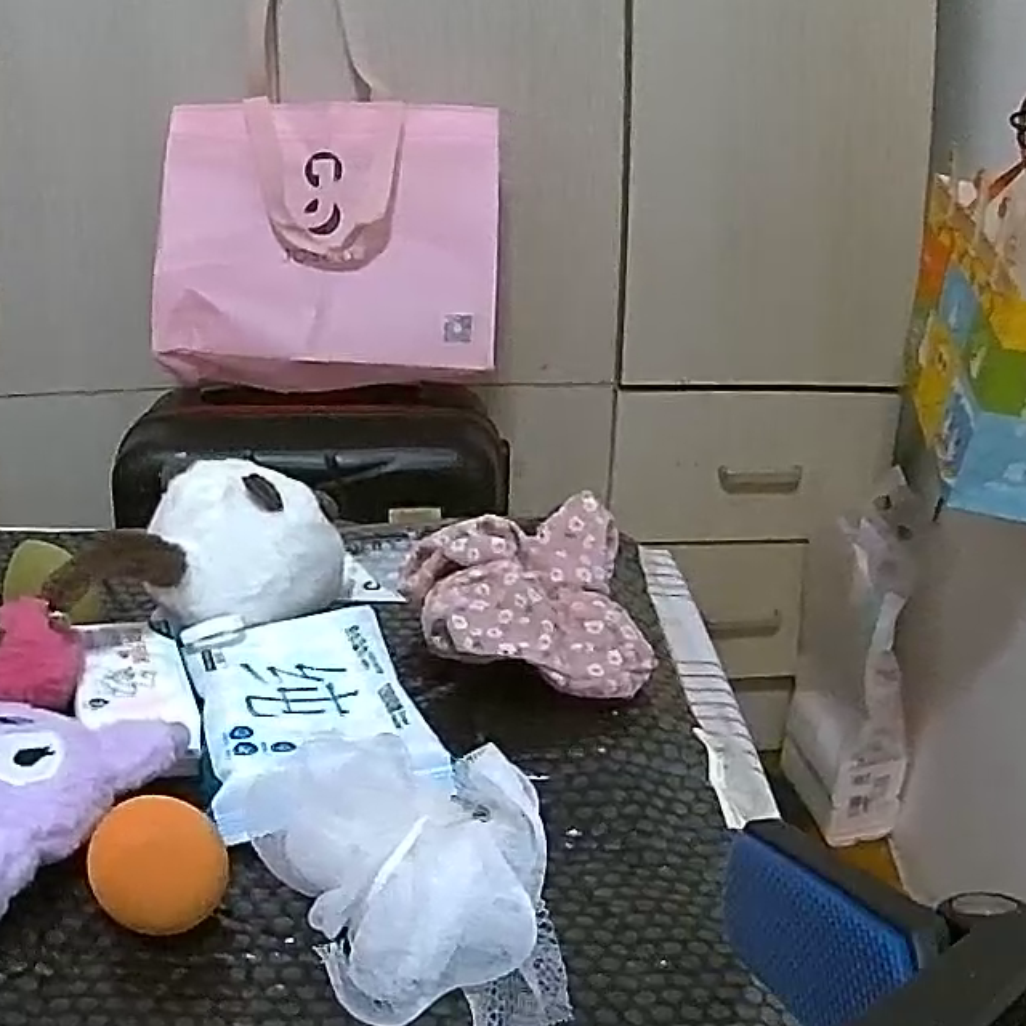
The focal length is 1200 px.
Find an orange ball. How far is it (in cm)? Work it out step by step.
Pixel: (159, 863)
Edge pixels: (84, 866), (231, 866)
Span in the image = 231 − 84 = 147 px
Real span ≈ 4.1 cm
Distance from the camera = focal length × real span / span in the image = 1200 × 4.1 / 147 = 33.5 cm
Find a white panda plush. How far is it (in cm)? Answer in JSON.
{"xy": [244, 547], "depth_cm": 45.1}
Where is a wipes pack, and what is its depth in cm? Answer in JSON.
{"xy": [300, 707], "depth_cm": 40.5}
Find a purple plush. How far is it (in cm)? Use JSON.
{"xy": [20, 771], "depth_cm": 34.9}
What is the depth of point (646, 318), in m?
1.205
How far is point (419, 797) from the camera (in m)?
0.327
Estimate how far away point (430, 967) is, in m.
0.298
